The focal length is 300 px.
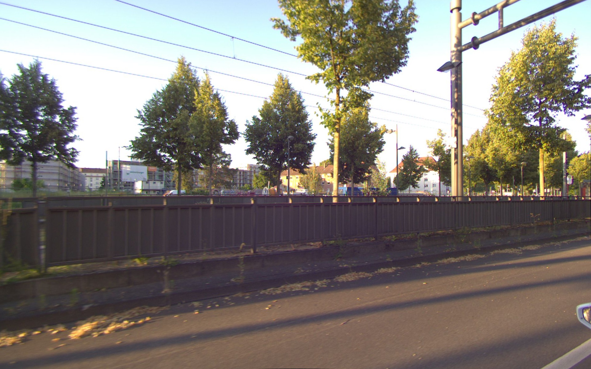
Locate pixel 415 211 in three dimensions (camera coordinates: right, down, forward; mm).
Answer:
(2874, 590, 7395)

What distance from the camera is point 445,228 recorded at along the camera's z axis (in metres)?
7.99

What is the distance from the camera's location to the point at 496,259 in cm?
679

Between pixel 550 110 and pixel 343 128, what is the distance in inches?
445

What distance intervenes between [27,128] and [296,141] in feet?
68.5

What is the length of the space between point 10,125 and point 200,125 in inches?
600

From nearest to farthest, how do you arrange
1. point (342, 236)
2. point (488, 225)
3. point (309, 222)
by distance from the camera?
1. point (309, 222)
2. point (342, 236)
3. point (488, 225)

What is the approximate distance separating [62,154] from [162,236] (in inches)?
985

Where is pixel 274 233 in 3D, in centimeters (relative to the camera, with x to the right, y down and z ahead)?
(-42, 82, 545)

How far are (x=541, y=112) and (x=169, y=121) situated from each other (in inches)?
861

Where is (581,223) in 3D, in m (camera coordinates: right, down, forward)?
(11.35, 1.40, 12.10)

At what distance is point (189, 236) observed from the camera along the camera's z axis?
4.74 m

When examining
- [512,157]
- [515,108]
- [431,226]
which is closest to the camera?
[431,226]

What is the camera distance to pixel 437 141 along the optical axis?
25.8 meters

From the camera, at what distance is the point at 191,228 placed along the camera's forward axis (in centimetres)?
474

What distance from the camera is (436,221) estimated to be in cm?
781

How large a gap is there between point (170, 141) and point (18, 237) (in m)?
22.9

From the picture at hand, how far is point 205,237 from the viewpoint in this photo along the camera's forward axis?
490cm

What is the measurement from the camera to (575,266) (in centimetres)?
624

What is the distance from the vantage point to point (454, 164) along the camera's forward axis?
8.42 metres

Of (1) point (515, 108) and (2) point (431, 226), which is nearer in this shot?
(2) point (431, 226)

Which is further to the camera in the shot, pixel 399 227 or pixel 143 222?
pixel 399 227
